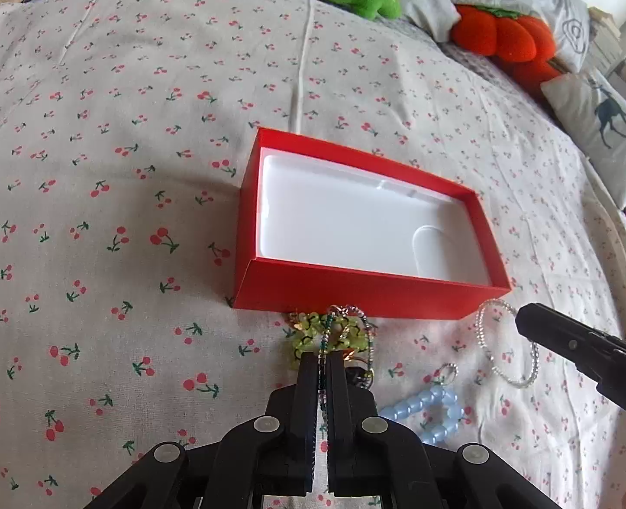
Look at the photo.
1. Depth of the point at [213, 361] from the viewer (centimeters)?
Depth: 16.1 centimeters.
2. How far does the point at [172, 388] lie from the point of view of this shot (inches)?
It's 5.7 inches away.
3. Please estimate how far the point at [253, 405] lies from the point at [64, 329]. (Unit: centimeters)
roughly 11.7 centimeters
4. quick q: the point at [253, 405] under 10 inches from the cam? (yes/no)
Yes
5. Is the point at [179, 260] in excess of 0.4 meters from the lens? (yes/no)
No
